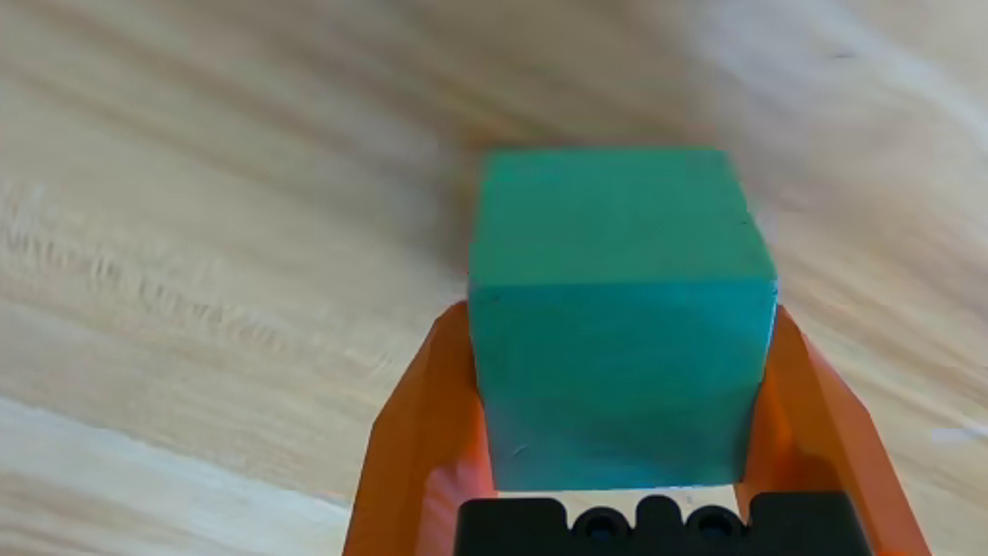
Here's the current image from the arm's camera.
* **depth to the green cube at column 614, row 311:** 10.0 cm
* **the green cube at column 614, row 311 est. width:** 4.1 cm
